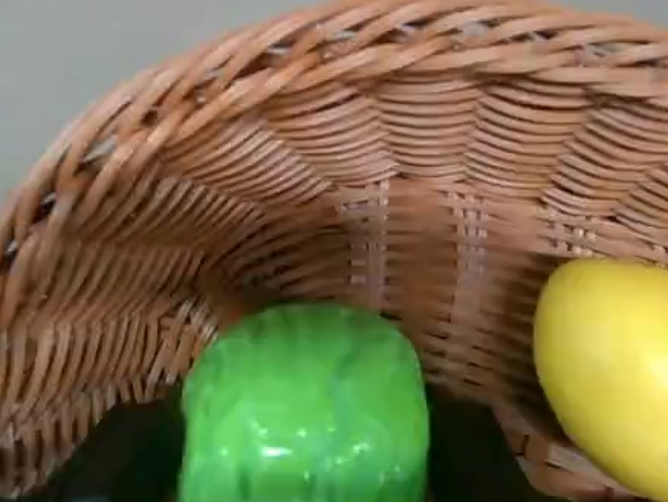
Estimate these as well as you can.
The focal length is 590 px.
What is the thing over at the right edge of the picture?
It is a smooth, rounded yellow object that looks like a mango or a similar fruit.

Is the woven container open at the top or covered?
Open at the top

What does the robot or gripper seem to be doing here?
It seems to be picking up or putting down a shiny green object in a wicker basket.

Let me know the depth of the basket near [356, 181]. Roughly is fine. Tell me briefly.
18 cm, roughly.

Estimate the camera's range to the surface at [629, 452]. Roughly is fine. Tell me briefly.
The camera is 14 cm from the surface at [629, 452].

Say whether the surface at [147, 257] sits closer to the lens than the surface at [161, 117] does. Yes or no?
No.

